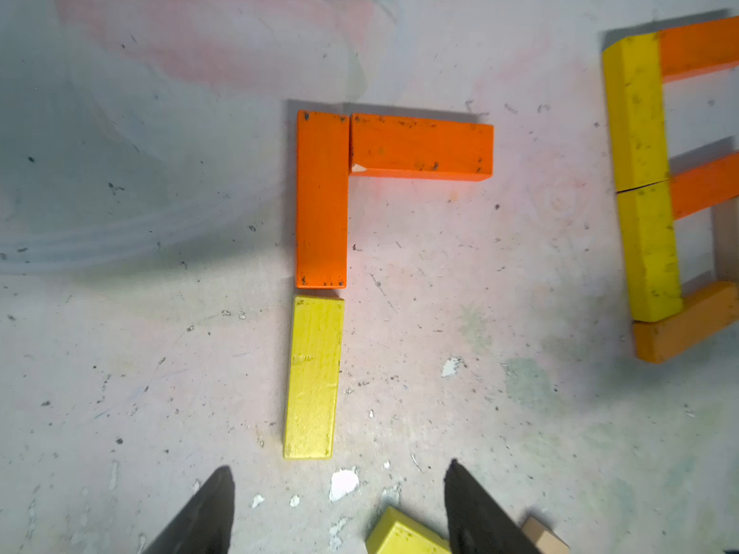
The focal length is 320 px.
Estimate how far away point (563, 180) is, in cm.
21.7
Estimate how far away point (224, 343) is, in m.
0.183
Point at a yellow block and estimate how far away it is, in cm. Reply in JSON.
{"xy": [314, 378], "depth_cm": 18.0}
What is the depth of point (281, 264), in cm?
18.5
